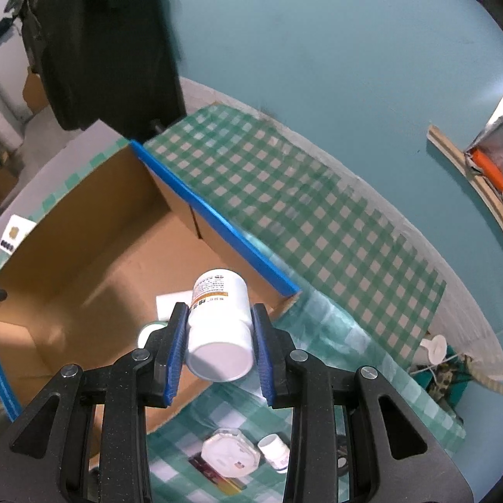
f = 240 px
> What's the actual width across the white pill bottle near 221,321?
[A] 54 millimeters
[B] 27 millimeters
B
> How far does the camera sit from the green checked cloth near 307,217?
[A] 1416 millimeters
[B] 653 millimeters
B
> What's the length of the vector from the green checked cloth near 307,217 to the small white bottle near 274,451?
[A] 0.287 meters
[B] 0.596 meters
B
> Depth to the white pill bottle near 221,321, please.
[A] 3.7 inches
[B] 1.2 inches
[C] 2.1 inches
A
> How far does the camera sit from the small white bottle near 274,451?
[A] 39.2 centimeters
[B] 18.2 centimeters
B
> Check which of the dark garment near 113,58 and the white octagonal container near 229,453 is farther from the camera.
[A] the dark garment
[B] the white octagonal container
A
